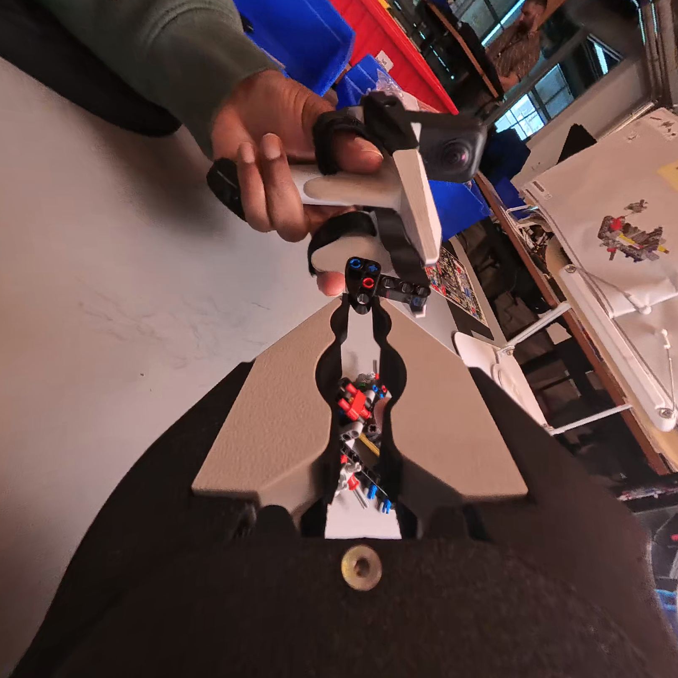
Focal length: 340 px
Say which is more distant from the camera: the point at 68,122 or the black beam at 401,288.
The point at 68,122.
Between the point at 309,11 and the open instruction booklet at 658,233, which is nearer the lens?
The open instruction booklet at 658,233.
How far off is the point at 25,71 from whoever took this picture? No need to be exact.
Approximately 225 mm.
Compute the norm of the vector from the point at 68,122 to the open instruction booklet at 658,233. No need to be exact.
Approximately 564 mm.
